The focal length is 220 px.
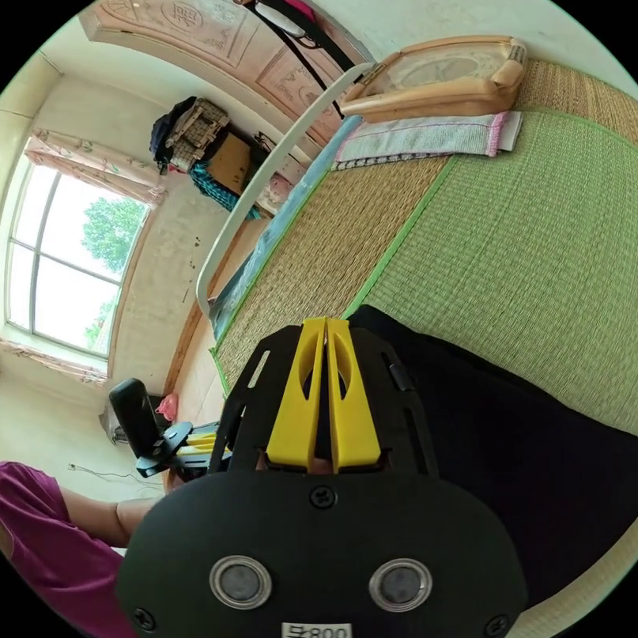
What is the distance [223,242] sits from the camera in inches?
23.67

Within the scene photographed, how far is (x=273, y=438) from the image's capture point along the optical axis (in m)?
0.06

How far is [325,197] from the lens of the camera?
471mm

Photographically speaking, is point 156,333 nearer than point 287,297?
No

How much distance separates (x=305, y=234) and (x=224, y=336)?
357 mm

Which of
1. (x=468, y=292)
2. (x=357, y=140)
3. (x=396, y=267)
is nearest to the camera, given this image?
(x=468, y=292)

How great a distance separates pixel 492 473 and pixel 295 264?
47.4cm

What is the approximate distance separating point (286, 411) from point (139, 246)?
3264 mm

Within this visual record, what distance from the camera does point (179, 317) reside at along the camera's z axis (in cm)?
296.2

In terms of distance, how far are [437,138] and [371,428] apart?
44.7 centimetres

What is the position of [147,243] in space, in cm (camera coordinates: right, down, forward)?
(-218.6, -96.3, 224.0)

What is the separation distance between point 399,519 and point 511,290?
0.838ft

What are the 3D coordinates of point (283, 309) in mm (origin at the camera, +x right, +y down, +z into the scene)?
(-73, -19, 450)

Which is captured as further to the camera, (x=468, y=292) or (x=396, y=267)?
(x=396, y=267)

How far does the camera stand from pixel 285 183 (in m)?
1.78

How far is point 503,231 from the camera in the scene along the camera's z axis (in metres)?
0.20

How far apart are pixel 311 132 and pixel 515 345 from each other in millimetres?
1954

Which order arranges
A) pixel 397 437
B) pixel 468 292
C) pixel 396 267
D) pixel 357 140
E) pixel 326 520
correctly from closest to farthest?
1. pixel 326 520
2. pixel 397 437
3. pixel 468 292
4. pixel 396 267
5. pixel 357 140

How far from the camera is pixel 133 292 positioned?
7.919 ft

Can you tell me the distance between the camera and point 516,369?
0.538ft

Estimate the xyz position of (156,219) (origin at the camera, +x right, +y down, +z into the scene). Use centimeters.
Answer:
(-201.0, -123.3, 214.7)

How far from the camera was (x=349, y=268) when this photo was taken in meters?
0.36
